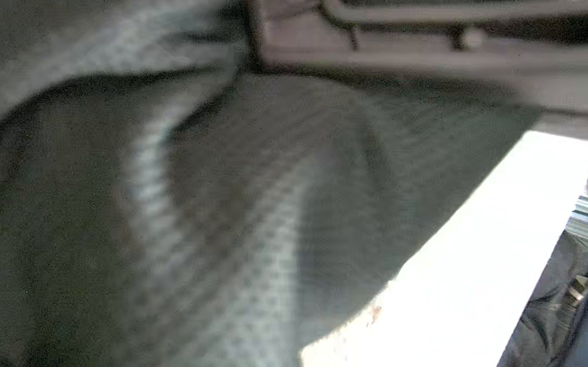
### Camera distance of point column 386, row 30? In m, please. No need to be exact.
0.07 metres.

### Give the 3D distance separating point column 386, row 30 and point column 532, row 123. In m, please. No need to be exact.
They're about 0.03 metres apart.

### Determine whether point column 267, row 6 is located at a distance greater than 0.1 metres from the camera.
no

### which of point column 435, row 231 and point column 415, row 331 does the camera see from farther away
It's point column 415, row 331.

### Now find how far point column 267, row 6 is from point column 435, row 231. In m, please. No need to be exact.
Best guess: 0.05 metres.

